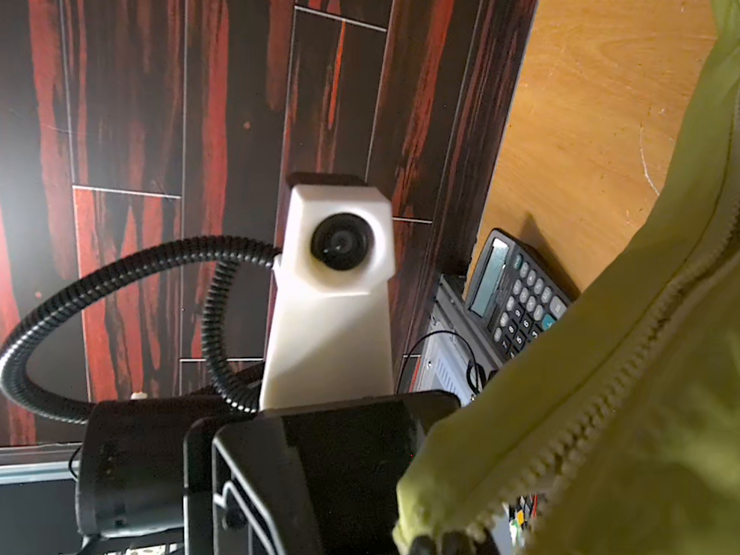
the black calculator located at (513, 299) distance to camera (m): 0.556
